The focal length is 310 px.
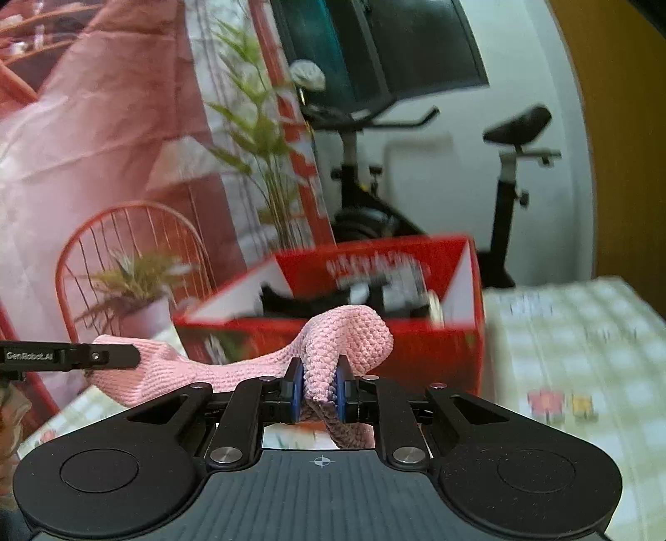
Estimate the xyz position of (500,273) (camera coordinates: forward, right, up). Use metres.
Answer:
(0.915, 0.606, 0.058)

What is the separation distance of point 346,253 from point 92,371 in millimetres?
357

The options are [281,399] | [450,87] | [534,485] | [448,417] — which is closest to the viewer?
[534,485]

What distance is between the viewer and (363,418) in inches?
3.49

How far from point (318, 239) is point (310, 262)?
0.648 metres

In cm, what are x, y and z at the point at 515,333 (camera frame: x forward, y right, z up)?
(35.5, 26.3, -5.7)

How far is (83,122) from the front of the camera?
0.479 meters

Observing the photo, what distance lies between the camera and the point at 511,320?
1.262 feet

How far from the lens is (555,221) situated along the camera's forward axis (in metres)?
0.931

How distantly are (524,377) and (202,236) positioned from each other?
0.776 meters

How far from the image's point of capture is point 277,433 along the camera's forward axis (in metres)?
0.303

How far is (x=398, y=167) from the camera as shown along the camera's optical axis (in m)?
1.273

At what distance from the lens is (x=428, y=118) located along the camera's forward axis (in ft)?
3.364

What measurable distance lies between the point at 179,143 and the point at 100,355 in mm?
697

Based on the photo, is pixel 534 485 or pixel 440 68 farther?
pixel 440 68

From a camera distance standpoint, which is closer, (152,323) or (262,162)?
(152,323)

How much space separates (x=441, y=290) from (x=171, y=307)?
24.88 inches

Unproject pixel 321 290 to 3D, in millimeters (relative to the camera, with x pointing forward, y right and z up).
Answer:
(488, 2, 0)

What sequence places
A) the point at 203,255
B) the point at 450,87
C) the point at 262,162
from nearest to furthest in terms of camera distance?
the point at 203,255 → the point at 262,162 → the point at 450,87

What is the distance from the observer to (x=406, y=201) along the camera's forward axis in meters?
1.311

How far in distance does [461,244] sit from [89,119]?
0.810 metres

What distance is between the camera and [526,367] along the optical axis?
0.289 meters

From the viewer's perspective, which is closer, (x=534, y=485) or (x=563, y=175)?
(x=534, y=485)
